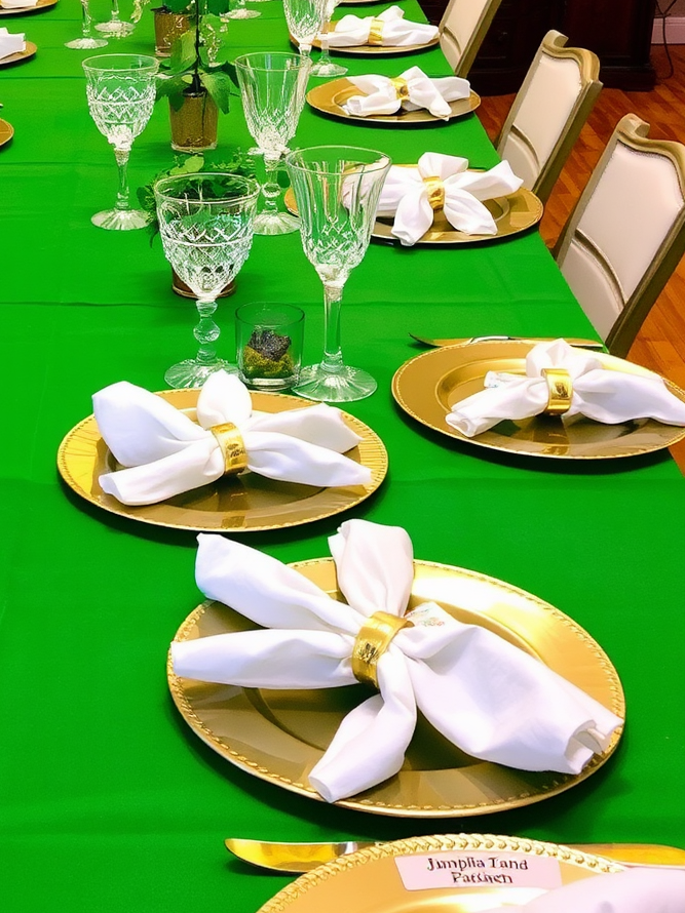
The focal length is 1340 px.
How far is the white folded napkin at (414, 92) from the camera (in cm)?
214.5
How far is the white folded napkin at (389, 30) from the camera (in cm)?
260.7
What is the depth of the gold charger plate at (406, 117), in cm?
216.8
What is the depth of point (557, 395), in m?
1.19
